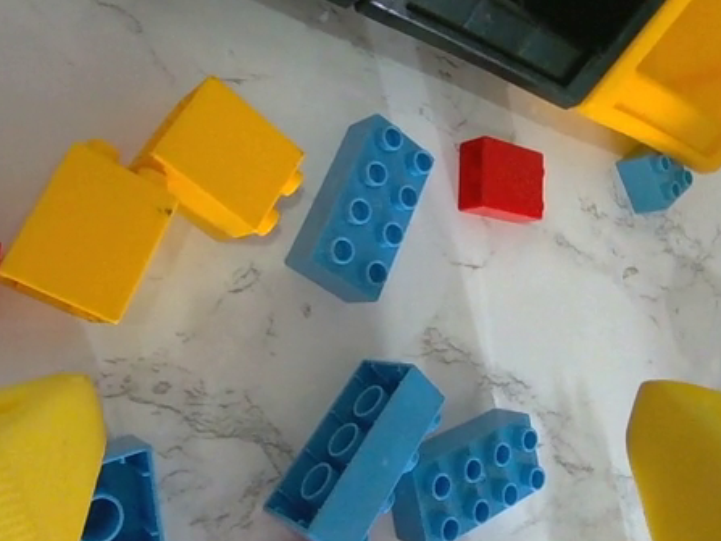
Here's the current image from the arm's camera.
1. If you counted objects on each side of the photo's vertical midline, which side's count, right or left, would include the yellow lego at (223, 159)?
left
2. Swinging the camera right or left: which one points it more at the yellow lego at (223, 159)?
left
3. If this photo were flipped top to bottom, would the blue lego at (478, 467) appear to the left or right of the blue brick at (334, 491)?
right
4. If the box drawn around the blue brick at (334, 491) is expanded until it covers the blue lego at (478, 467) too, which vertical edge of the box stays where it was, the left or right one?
left
